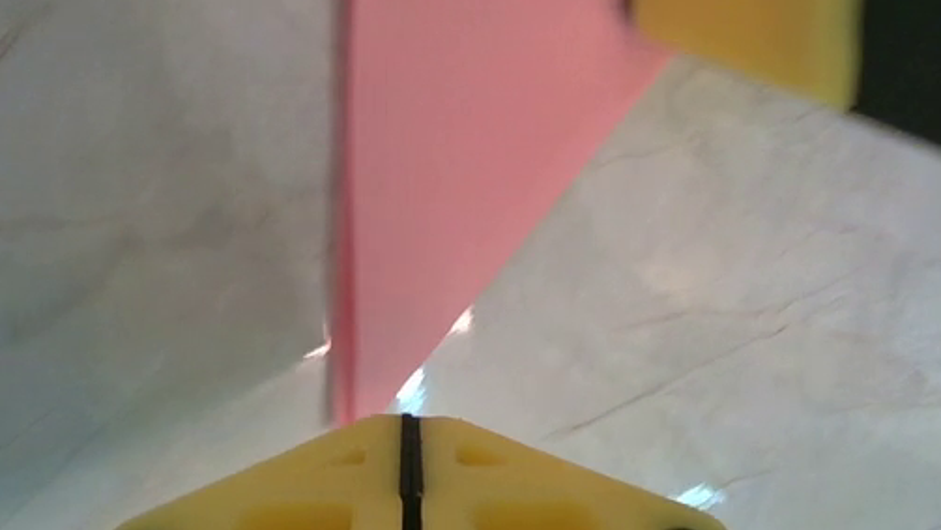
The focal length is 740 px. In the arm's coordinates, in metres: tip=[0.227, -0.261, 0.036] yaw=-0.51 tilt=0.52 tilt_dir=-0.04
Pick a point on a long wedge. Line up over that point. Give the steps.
Long wedge: pixel (472, 100)
Going straight down, the gripper lands at: (345, 381)
Offset right in the image ≈ 0.020 m
Offset up in the image ≈ 0.041 m
Image right, in the arm's axes = (cos(yaw), sin(yaw)) = (cos(-0.51), sin(-0.51)) = (0.873, -0.488)
Image up, in the arm's axes = (-sin(yaw), cos(yaw)) = (0.488, 0.873)
Move = offset right × image right + offset up × image up = 0.020 × (0.873, -0.488) + 0.041 × (0.488, 0.873) = (0.037, 0.026) m
New position = tip + move = (0.227, -0.261) + (0.037, 0.026) = (0.264, -0.235) m
Distance to move = √(0.037² + 0.026²) = 0.045 m
Already lined up (within 0.02 m)? 0.045 ≥ 0.02, so no
